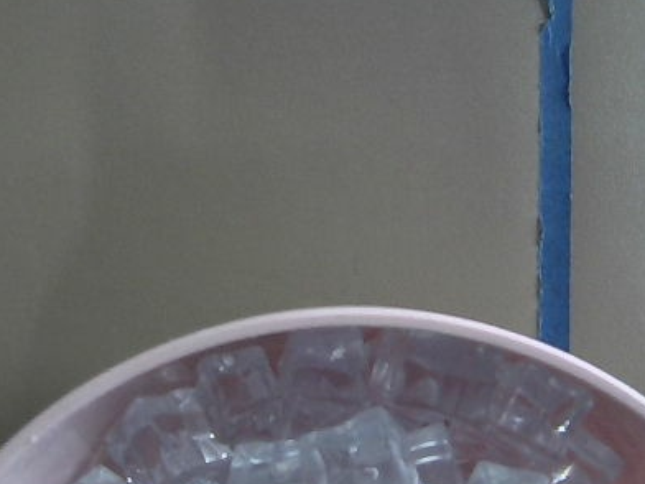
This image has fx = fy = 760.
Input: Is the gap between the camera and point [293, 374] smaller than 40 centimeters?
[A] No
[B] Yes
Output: [B] Yes
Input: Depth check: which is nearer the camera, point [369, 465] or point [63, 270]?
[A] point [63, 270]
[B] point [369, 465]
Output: [B] point [369, 465]
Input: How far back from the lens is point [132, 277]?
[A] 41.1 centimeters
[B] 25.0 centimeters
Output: [B] 25.0 centimeters
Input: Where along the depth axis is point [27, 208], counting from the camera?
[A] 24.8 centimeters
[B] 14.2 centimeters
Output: [A] 24.8 centimeters
